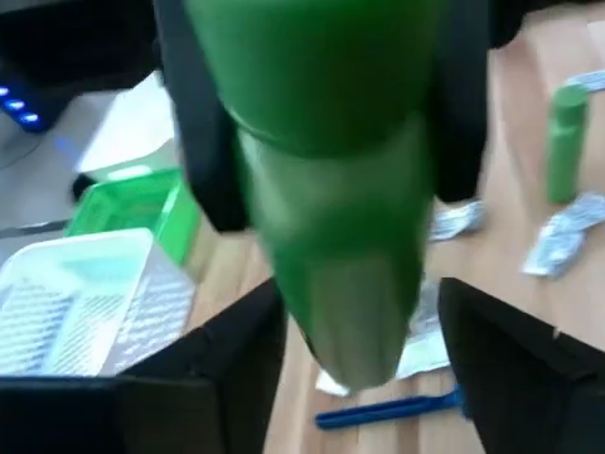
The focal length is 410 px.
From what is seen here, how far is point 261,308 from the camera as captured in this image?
0.09 metres

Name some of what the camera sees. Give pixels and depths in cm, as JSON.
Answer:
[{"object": "thin blue stick", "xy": [390, 406], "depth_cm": 28.4}]

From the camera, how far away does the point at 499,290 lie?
0.31 meters

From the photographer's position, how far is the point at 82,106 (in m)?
3.24

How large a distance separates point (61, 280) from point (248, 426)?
0.48m

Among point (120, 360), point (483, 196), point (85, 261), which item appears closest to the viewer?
point (120, 360)

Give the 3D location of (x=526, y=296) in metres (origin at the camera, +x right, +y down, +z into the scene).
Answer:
(0.168, 0.053, 0.294)

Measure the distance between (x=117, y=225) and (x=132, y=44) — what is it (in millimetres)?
465

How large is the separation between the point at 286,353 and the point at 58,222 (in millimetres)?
2436

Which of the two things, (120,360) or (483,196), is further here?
(483,196)

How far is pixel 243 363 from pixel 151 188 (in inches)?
18.92

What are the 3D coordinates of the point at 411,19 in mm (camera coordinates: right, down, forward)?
(11, -21, 41)

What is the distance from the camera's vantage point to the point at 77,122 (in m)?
3.08

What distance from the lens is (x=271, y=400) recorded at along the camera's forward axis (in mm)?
91

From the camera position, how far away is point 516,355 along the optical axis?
0.07 metres

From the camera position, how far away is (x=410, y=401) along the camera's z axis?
28.0cm

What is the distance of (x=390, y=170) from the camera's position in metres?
0.05

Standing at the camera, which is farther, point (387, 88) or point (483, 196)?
point (483, 196)
